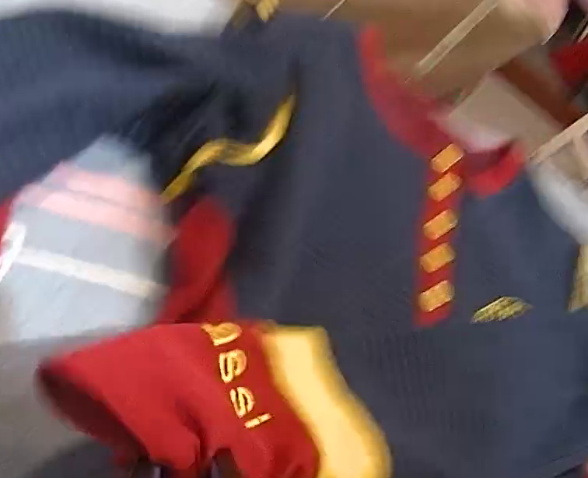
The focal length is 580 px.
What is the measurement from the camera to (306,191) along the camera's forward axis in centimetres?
26.6

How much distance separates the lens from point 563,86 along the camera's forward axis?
270.8 cm

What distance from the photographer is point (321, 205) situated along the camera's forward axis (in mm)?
278

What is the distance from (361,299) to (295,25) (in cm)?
15.9

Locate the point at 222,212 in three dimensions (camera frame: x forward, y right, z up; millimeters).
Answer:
(245, -30, 12)

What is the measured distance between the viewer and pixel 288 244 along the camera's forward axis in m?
0.249

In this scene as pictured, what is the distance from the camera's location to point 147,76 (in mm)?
253

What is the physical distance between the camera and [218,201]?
0.245 m

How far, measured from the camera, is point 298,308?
254mm

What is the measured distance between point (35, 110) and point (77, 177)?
35 mm

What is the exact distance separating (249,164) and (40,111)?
94 millimetres

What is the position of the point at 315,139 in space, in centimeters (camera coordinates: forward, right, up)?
(28.0, 1.1, 4.8)

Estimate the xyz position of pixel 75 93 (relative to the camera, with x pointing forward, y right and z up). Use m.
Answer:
(0.228, -0.090, 0.064)

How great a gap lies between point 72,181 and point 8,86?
50 mm

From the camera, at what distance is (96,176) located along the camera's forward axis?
0.240 meters

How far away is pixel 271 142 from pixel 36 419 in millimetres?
159

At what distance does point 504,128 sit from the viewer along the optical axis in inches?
85.69

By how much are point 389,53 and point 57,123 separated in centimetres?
103.9
